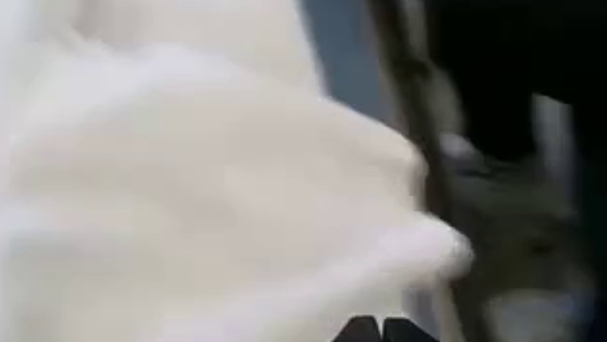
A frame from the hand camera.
Work out how much farther the spot at pixel column 358, row 4 lies from the camera than the spot at pixel column 427, row 304 does. Answer: 0.059 metres
Work out how much farther the spot at pixel column 302, row 97 lies from the camera than the spot at pixel column 123, row 221 does. Answer: 0.050 metres
Work out how much farther the spot at pixel column 291, row 2 lies from the camera than the spot at pixel column 148, row 198 does. Answer: 0.064 metres
How far does the camera sit from the spot at pixel column 385, row 296? Answer: 0.263 metres
